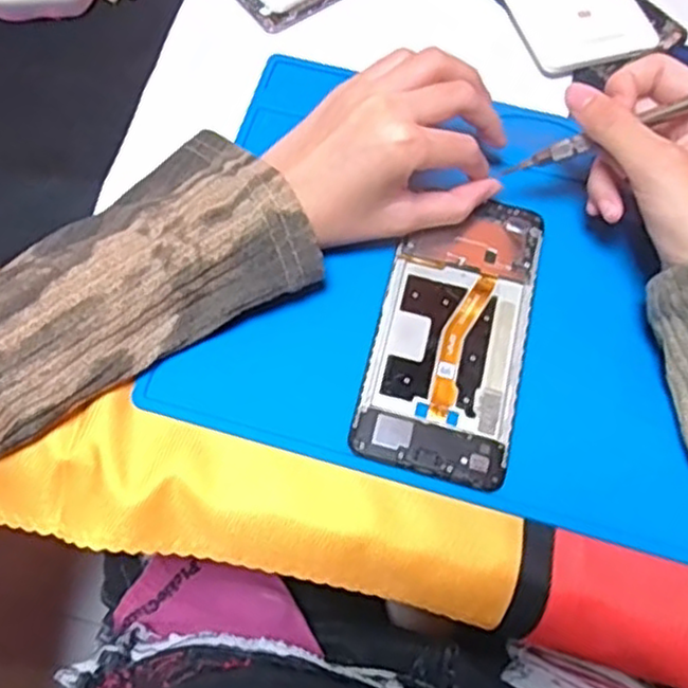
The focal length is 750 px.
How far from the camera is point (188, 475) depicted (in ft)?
1.11

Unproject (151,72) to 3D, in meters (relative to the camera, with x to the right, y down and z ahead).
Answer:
(-0.113, -0.160, 0.429)

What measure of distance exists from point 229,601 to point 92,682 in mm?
105

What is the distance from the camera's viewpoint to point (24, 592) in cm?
96.6

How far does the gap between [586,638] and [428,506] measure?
88 mm

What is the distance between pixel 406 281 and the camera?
381 millimetres

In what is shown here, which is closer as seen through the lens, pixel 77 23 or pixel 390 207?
pixel 390 207

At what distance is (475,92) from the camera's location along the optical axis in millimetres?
359

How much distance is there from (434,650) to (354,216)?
27.4 centimetres

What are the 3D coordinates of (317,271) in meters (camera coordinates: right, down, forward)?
(-0.013, -0.035, 0.355)

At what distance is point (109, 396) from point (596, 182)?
25.3 cm

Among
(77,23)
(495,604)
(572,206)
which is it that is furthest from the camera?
(77,23)

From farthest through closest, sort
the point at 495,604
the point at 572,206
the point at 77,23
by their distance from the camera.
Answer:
the point at 77,23
the point at 572,206
the point at 495,604

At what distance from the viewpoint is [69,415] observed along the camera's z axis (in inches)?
13.41

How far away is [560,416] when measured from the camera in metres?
0.36

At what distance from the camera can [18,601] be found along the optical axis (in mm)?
958

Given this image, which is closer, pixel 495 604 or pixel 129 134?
pixel 495 604

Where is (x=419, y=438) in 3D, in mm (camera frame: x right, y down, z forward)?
(34, 42, 344)

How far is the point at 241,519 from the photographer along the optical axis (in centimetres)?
33.9

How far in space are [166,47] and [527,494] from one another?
32.5cm

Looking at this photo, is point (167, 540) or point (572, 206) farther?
point (572, 206)

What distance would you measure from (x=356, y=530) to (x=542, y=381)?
0.374 ft

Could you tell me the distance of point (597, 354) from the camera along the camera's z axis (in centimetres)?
37.6
